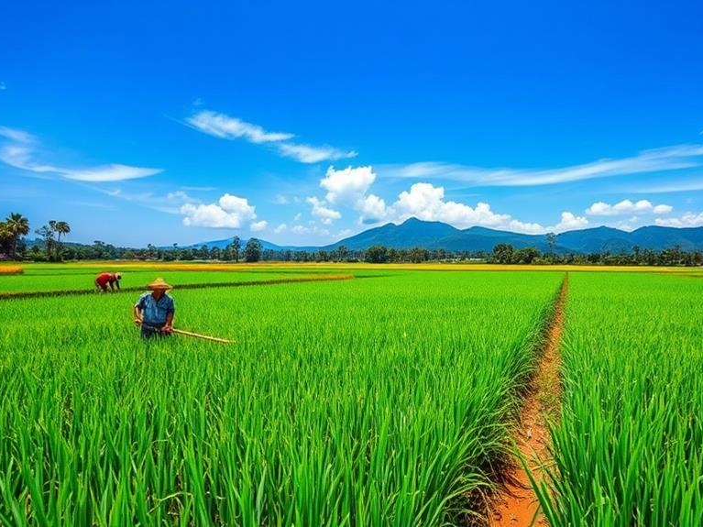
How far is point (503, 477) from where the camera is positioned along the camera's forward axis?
3572 millimetres

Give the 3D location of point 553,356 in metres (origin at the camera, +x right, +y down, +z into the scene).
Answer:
(4.01, 1.84, 8.10)

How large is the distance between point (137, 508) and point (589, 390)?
3.50 m

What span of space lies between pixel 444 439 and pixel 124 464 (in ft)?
5.63

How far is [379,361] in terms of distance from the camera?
4493 mm

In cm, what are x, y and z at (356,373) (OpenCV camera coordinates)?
(7, 104, 402)

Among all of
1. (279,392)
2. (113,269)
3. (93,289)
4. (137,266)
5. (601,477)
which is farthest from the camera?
(137,266)

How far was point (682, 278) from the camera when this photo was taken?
1469 inches

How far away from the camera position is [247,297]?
1601 cm

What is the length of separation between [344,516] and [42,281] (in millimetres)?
28531

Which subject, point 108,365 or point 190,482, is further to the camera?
point 108,365

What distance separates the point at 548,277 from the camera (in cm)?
3776

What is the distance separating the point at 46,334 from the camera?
749 cm

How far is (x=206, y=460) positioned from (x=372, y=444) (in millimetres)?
927

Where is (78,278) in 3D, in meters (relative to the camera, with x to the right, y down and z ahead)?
(-17.56, 0.97, 29.24)

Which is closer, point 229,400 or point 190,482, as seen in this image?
point 190,482

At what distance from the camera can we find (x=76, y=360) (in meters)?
5.04

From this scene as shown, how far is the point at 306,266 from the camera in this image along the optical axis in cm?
7603

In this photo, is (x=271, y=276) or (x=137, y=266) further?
(x=137, y=266)

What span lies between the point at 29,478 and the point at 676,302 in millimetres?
16607

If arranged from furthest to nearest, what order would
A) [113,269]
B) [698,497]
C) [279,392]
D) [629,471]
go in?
[113,269] > [279,392] > [629,471] > [698,497]

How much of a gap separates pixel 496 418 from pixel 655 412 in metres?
1.33

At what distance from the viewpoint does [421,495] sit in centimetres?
210
